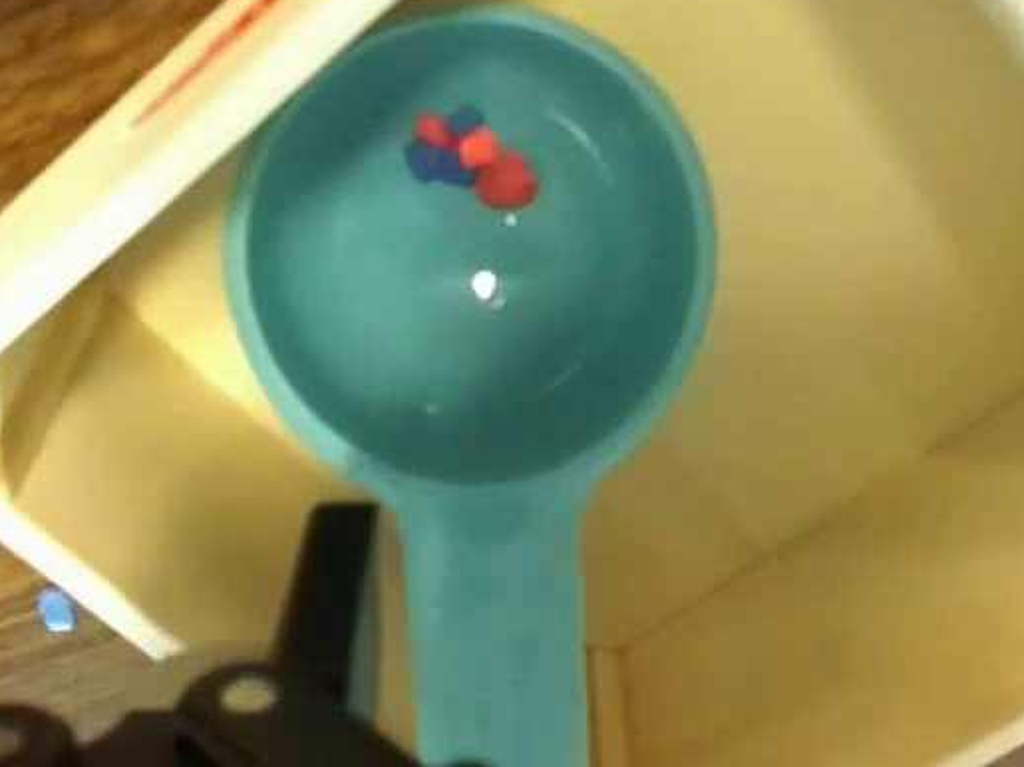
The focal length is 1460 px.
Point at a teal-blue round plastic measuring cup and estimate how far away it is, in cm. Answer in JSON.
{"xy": [472, 334], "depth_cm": 20.5}
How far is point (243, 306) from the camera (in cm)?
17.9
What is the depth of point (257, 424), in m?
0.233
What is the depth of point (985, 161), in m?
0.212
